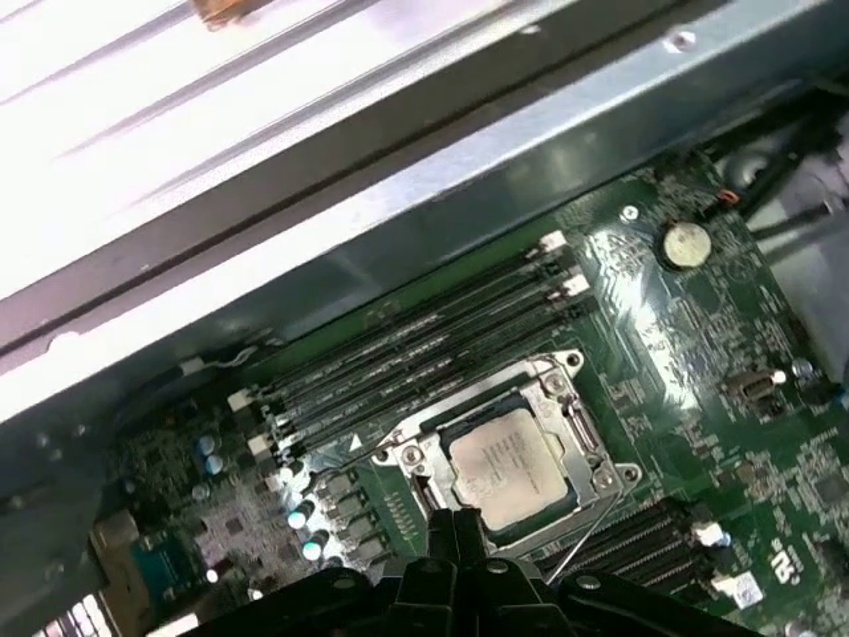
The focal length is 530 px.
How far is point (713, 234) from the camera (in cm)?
23.3
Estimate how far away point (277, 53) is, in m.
0.266
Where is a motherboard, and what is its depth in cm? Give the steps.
Pixel: (602, 381)
Edge pixels: (203, 386), (837, 399)
Span in the image = √((837 - 203)² + (399 - 386)²) = 634 px
Physical span ≈ 27.9 cm
Distance = focal length × physical span / span in the image = 530 × 27.9 / 634 = 23.3 cm
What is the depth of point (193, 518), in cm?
23.9
